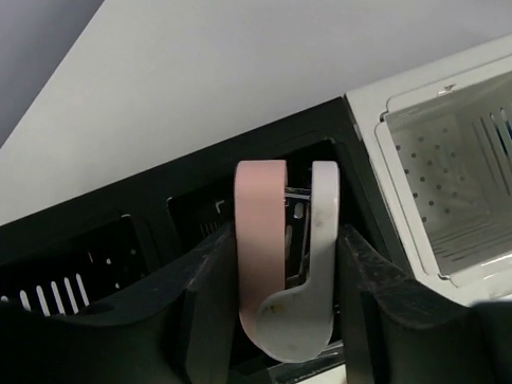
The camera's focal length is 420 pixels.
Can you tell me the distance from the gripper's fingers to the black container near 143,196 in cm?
about 6.6 cm

